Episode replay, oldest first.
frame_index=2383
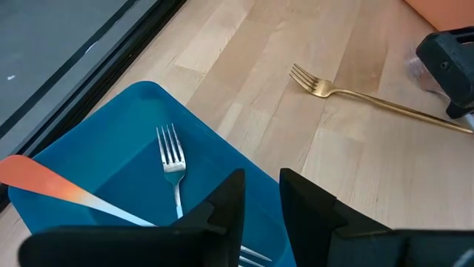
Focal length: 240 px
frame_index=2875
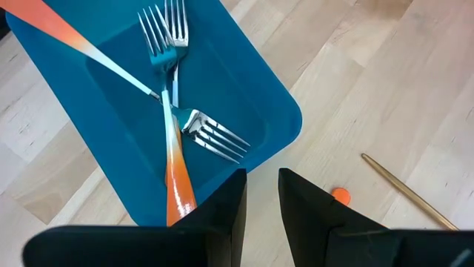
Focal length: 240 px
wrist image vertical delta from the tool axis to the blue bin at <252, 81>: 1.1 inches up
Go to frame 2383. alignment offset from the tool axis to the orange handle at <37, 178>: 6.0 inches to the left, 1.2 inches down
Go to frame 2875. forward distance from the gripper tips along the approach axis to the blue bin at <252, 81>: 4.4 inches
